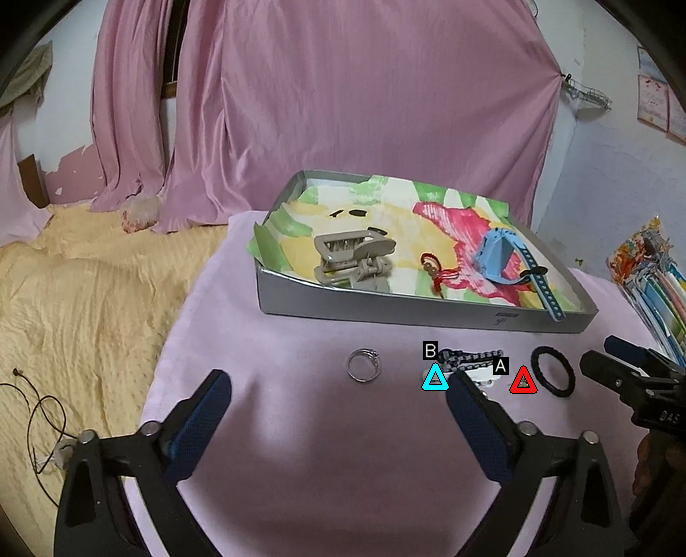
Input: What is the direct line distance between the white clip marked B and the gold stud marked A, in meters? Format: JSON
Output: {"answer_m": 0.072}
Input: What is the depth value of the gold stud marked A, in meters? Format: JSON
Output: {"answer_m": 0.149}
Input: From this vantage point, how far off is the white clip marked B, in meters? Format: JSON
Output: {"answer_m": 0.154}
